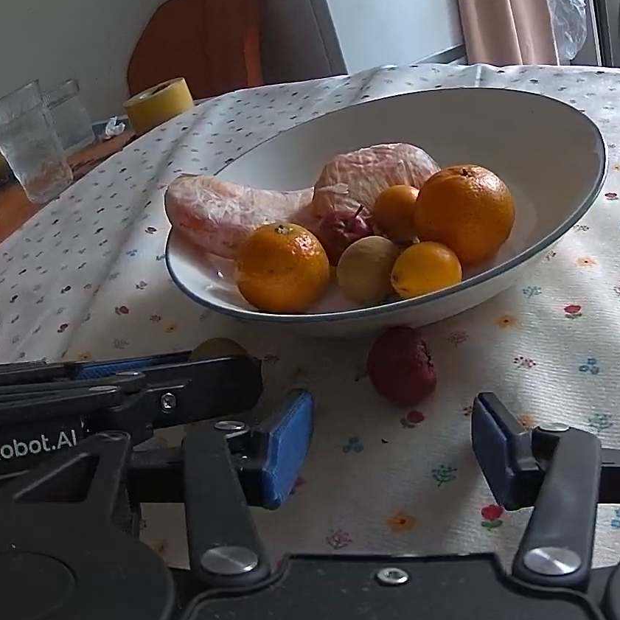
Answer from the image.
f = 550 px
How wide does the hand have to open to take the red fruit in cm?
2 cm.
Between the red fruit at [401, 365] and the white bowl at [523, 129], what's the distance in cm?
16 cm.
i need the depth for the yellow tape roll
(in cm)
56 cm.
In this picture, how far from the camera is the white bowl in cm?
28 cm.
